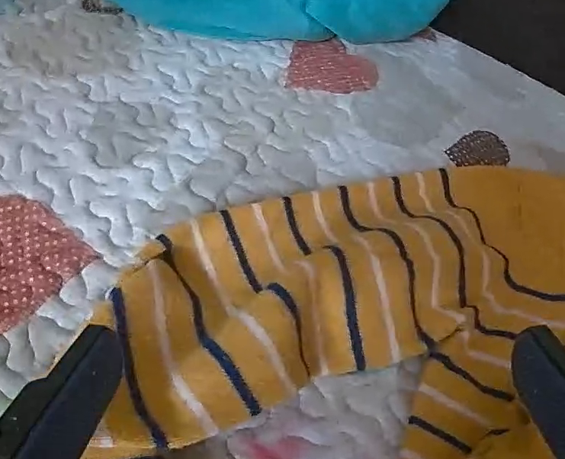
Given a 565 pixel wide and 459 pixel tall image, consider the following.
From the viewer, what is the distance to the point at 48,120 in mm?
290

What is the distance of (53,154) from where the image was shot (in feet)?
0.906

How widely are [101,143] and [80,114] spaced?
1.29 inches

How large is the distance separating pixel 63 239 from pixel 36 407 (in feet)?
0.611

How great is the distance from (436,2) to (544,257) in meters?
0.264

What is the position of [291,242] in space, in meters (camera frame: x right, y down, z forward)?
(0.005, 0.008, 0.279)

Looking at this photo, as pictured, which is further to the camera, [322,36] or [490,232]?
[322,36]

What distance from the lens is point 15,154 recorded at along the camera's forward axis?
0.265 meters

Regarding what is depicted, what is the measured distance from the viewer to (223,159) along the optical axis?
0.312m

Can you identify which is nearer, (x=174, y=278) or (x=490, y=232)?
(x=174, y=278)

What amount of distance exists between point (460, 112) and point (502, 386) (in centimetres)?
27.0

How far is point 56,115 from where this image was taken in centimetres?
29.5

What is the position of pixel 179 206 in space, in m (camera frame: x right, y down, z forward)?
(-0.063, -0.014, 0.280)

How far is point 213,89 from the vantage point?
353 mm

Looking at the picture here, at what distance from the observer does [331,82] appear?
1.295ft

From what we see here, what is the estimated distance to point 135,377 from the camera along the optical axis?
18.4 centimetres

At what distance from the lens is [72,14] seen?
0.361 meters

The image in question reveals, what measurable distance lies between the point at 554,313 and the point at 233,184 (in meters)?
0.232

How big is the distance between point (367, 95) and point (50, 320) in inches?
12.23

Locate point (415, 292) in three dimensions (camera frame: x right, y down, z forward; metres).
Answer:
(0.074, 0.036, 0.254)

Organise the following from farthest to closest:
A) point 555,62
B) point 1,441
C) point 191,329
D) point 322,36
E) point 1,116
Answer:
1. point 555,62
2. point 322,36
3. point 1,116
4. point 191,329
5. point 1,441

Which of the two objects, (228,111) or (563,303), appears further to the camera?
(228,111)

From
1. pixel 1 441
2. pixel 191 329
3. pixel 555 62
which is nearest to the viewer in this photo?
pixel 1 441
